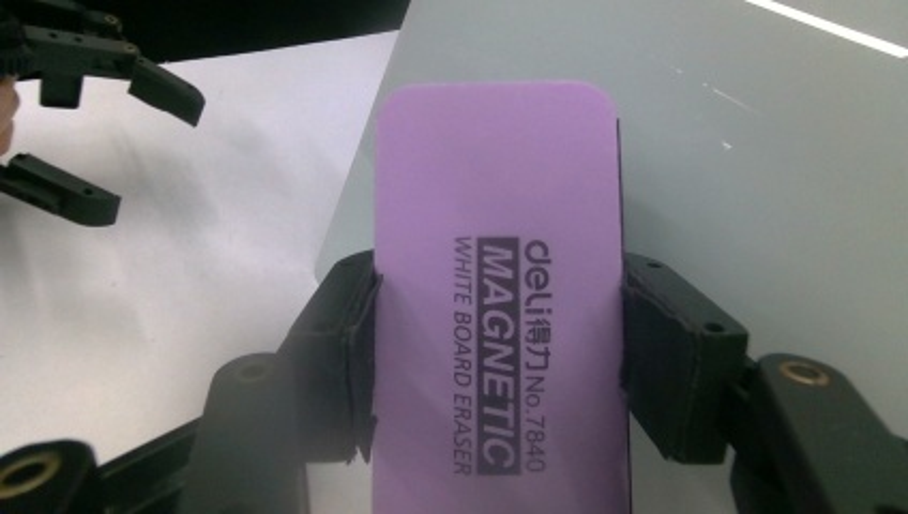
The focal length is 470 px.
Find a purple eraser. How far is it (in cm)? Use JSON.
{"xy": [502, 412], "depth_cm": 7.9}
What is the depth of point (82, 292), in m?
0.25
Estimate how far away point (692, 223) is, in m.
0.12
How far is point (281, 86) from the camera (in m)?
0.41
